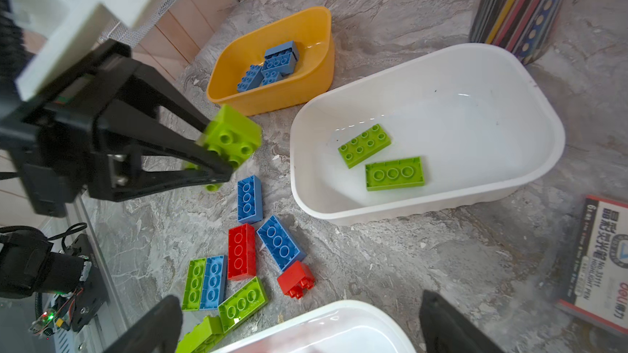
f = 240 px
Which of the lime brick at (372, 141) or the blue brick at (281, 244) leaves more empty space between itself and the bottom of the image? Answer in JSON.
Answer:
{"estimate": "the lime brick"}
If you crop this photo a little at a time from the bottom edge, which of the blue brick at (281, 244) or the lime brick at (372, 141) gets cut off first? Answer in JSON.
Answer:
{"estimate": "the blue brick"}
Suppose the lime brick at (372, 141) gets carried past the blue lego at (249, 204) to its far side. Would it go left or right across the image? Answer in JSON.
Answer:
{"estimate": "left"}
